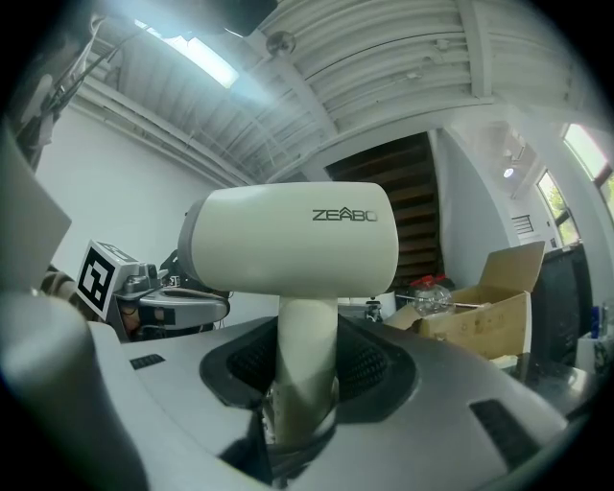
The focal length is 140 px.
**What's the depth of the point at <272, 143> in this frame?
(A) 2.89 metres
(B) 1.57 metres
(C) 0.85 metres
(D) 0.46 metres**
B

**what depth is the point at <430, 239> at
(A) 1.81 metres
(B) 2.91 metres**
A

**Please give distance of the point at <430, 239> from the cream hair dryer seen at <289, 240>.
(A) 5.49 metres
(B) 2.55 metres
(C) 3.74 metres
(D) 1.74 metres**
B

**Range to the point at <437, 237>?
(A) 1.67 metres
(B) 0.83 metres
(C) 0.42 metres
(D) 0.21 metres**
A

**What's the distance to the cream hair dryer seen at <289, 240> from the camera position?
(A) 0.03 metres
(B) 0.05 metres
(C) 0.02 metres
(D) 0.07 metres**
D

